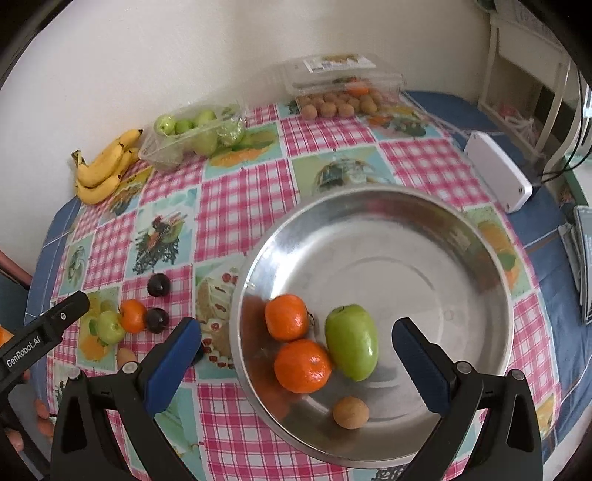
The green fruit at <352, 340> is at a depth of 13.7 centimeters.
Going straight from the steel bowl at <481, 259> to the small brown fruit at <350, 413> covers 16.5 centimeters.
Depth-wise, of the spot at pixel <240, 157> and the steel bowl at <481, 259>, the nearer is the steel bowl at <481, 259>.
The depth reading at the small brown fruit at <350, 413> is 12.2 centimeters.
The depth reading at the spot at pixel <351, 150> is 26.0 centimeters.
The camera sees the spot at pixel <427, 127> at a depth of 26.5 centimeters.
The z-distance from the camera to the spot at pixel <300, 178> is 25.2 centimeters.
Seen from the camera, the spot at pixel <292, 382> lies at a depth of 13.3 centimeters.
